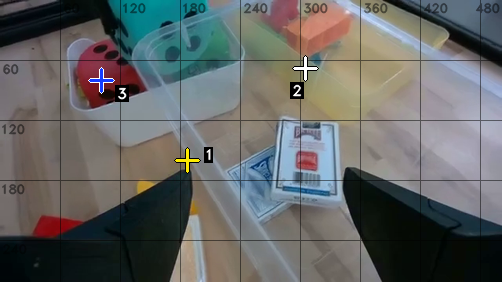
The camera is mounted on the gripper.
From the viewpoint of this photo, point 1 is 308 millimetres away.
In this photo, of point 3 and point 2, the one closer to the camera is point 3.
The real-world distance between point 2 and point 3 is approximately 239 millimetres.
